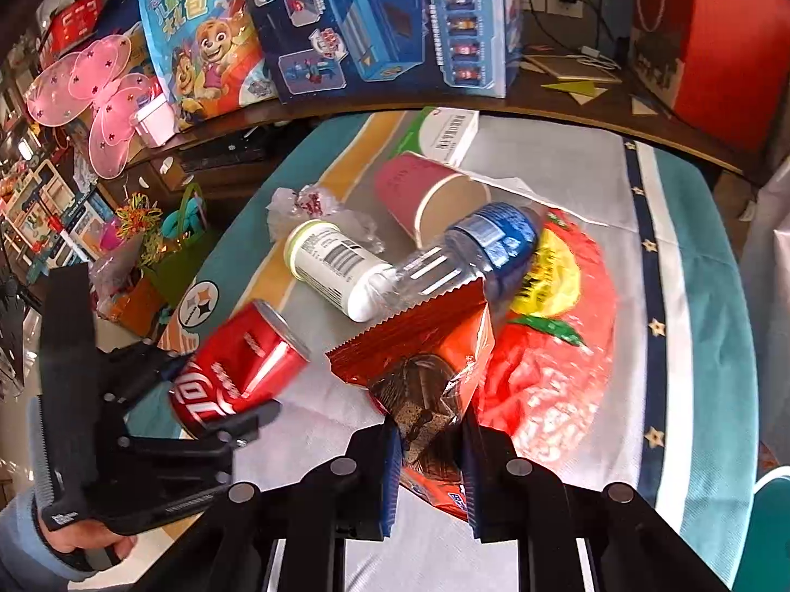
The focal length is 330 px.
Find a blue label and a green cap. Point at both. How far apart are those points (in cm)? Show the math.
Blue label: pixel (504, 235), depth: about 21.1 cm
Green cap: pixel (332, 267), depth: about 23.0 cm
Offset in the image plane: about 12.1 cm
Depth offset = 23.0 - 21.1 = 1.9 cm
Straight-line distance = sqrt(offset in the image plane^2 + depth offset^2) = sqrt(12.1^2 + 1.9^2) = 12.2 cm
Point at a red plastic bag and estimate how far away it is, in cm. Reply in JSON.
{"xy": [549, 362], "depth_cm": 17.7}
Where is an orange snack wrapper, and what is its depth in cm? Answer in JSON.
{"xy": [424, 367], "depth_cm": 10.0}
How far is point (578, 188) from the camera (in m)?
0.31
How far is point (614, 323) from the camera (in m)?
0.23
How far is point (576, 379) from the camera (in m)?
0.18
